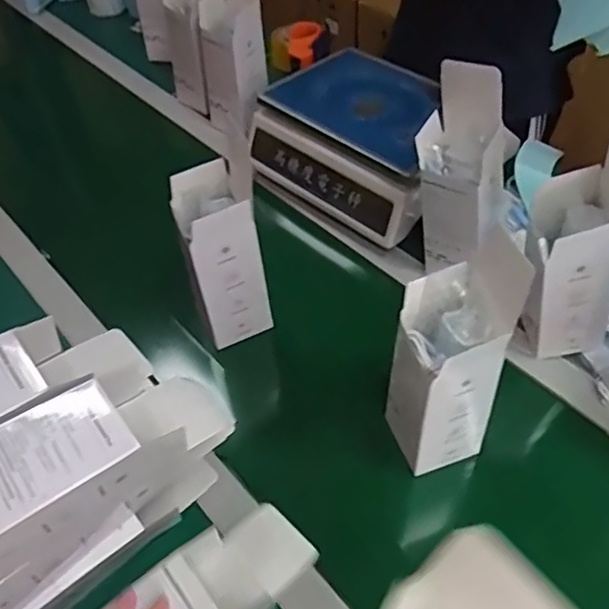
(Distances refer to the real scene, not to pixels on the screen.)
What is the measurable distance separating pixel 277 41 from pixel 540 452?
0.775 m

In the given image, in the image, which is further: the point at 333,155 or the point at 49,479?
the point at 333,155

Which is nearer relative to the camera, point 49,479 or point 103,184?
point 49,479

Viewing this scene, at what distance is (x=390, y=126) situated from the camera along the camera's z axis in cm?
83.7

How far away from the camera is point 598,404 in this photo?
633 mm

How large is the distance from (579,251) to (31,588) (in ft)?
1.714

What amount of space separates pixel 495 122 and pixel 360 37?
1345 millimetres

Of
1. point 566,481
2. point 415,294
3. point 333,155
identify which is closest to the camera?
point 415,294

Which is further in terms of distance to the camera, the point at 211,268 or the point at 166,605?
the point at 211,268

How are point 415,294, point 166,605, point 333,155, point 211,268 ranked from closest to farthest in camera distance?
point 166,605
point 415,294
point 211,268
point 333,155

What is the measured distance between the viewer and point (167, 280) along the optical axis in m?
1.657

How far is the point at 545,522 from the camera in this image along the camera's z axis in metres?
0.754

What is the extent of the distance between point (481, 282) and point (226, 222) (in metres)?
0.241

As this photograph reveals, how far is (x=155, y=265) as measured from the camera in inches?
63.52

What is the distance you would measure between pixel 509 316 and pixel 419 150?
250 millimetres

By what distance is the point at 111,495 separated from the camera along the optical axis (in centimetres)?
44.0

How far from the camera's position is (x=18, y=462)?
39.6 centimetres

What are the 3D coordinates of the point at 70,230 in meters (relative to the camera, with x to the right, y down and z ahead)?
(-0.536, -0.169, 1.429)

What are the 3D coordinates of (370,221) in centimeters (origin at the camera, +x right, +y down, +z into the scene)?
(8.2, -10.4, 78.0)

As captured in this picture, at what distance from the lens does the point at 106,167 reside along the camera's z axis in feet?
4.773

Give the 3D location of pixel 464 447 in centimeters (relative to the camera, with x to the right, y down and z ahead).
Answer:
(15.0, 13.4, 58.7)

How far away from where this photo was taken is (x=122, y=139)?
1.455 meters

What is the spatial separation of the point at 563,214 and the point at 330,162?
1.081ft
